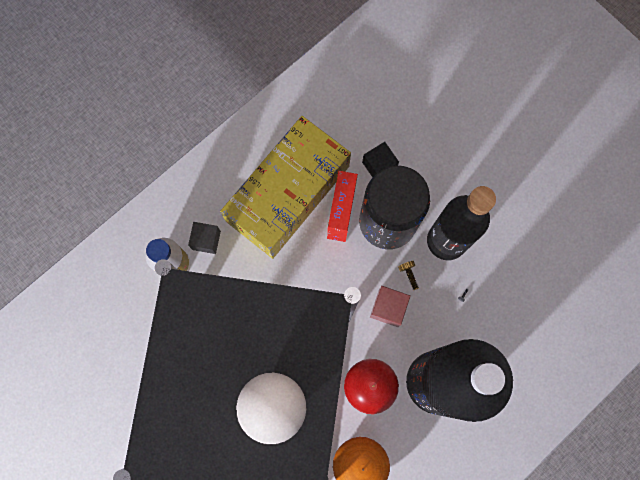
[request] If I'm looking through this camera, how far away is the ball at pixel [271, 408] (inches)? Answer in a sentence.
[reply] The depth of the ball at pixel [271, 408] is 26.8 in.
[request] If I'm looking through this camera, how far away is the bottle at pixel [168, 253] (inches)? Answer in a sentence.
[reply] The depth of the bottle at pixel [168, 253] is 36.3 in.
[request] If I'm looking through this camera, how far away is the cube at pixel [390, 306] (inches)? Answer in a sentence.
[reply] The depth of the cube at pixel [390, 306] is 38.4 in.
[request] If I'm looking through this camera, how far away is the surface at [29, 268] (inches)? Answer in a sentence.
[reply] The depth of the surface at [29, 268] is 73.1 in.
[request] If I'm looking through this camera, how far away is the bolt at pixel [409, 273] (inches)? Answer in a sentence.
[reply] The depth of the bolt at pixel [409, 273] is 39.9 in.
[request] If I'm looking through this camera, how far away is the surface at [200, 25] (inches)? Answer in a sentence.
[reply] The depth of the surface at [200, 25] is 78.8 in.
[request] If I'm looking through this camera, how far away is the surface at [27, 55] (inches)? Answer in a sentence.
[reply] Looking through the camera, the surface at [27, 55] is about 78.0 in away.
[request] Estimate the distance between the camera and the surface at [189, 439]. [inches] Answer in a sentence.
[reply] The surface at [189, 439] appears at a camera distance of 29.3 in.
